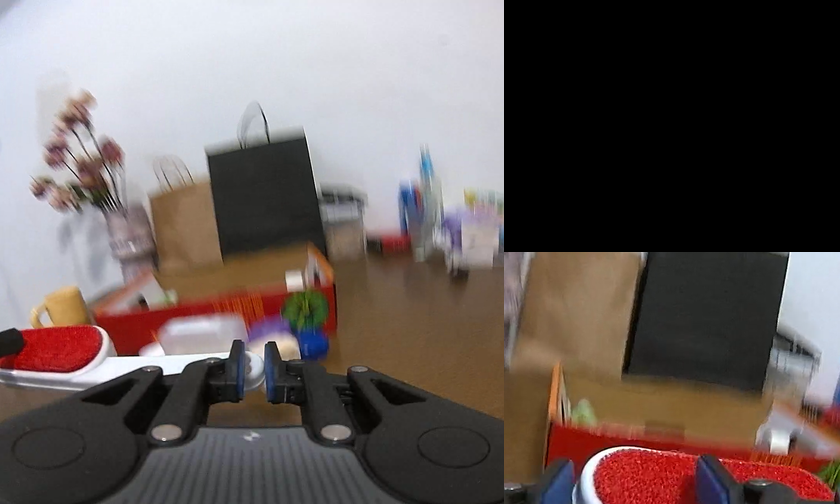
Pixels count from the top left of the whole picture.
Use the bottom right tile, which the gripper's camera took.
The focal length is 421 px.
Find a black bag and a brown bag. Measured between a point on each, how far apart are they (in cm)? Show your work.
Black bag: pixel (707, 303), depth ≈ 72.9 cm
Brown bag: pixel (578, 303), depth ≈ 75.3 cm
Difference in the image plane ≈ 23.1 cm
Depth difference = 75.3 - 72.9 = 2.4 cm
Total distance = sqrt(difference in the image plane^2 + depth difference^2) = sqrt(23.1^2 + 2.4^2) = 23.2 cm
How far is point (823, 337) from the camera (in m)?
0.873
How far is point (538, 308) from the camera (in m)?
0.762
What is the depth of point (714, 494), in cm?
11.6
